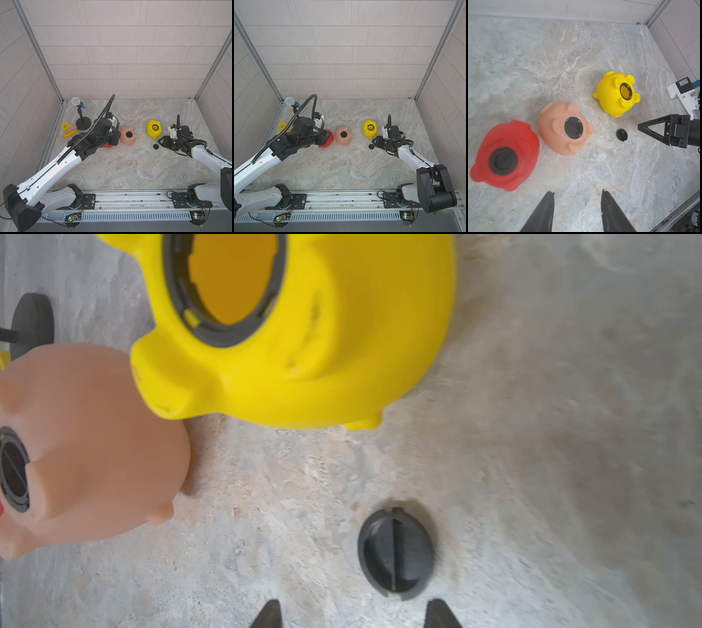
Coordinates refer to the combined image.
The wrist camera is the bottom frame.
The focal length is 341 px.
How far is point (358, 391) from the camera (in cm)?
9.8
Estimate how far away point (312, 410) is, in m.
0.099
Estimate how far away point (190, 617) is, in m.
0.251
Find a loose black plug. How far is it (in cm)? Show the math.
Location: (395, 554)
Edges: (368, 581), (423, 526)
Size in the image = sqrt((423 - 368)**2 + (581 - 526)**2) = 78 px
Actual size ~ 3.7 cm
Distance from the camera = focal length * actual size / size in the image = 341 * 3.7 / 78 = 16.2 cm
